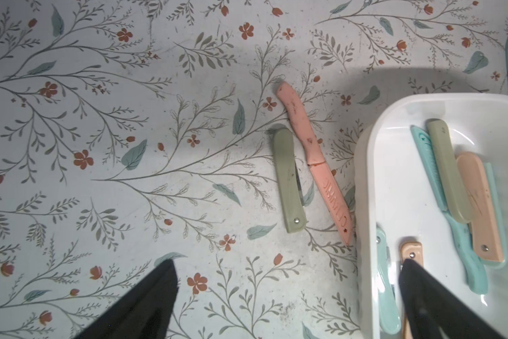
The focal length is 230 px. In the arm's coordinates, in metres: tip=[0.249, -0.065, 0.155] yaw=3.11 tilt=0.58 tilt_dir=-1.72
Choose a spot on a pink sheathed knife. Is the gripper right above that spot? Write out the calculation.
Pink sheathed knife: pixel (329, 188)
Spot straight below the gripper: (276, 208)
Error right in the picture ~ 0.054 m
Error up in the picture ~ 0.020 m
Picture right, in the arm's axes = (cos(yaw), sin(yaw)) = (cos(3.11), sin(3.11)) = (-1.000, 0.032)
Picture up, in the arm's axes = (-sin(yaw), cos(yaw)) = (-0.032, -1.000)
Move = error right * picture right + error up * picture up = 0.054 * (-1.000, 0.032) + 0.020 * (-0.032, -1.000) = (-0.055, -0.018) m
New position = tip + move = (0.249, -0.065) + (-0.055, -0.018) = (0.194, -0.083) m
Length of the move = sqrt((-0.055)**2 + (-0.018)**2) = 0.058 m
Lined up (within 0.02 m)? 0.058 >= 0.02, so no
